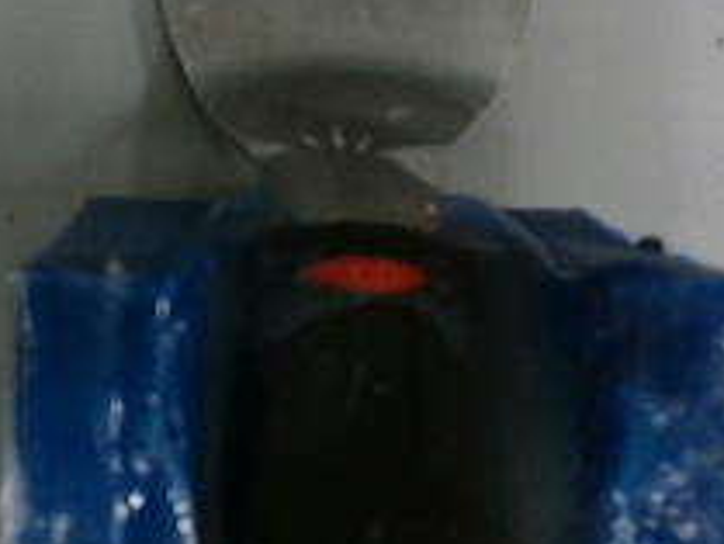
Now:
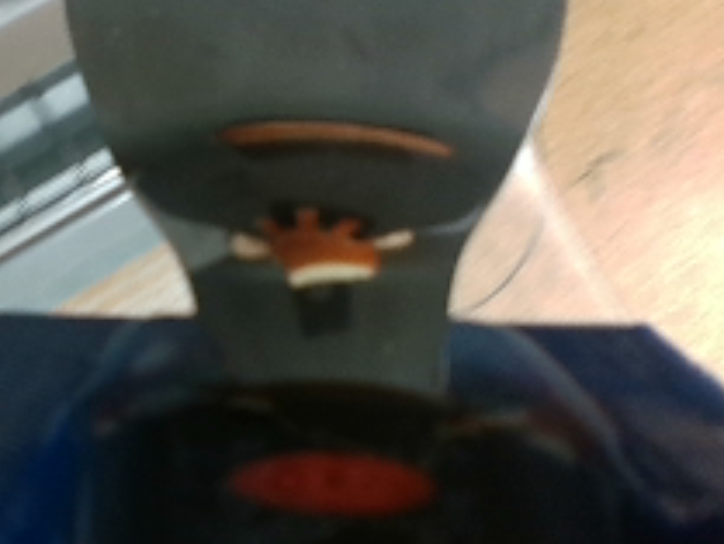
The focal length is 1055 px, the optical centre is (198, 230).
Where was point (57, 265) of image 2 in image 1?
out of view
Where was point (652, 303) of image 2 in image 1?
out of view
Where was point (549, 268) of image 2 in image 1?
out of view
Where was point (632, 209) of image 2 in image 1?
out of view
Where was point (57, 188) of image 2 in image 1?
out of view
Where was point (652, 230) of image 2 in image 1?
out of view
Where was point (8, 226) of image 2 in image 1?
out of view
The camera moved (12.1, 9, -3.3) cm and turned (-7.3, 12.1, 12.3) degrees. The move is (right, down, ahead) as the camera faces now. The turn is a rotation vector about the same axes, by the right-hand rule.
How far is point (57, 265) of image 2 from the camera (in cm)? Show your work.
Same point in image 1: out of view, so can't triangulate
Depth by eye ≈ 34.1 cm
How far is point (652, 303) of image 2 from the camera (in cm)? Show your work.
Same point in image 1: out of view, so can't triangulate
Depth by eye ≈ 45.5 cm
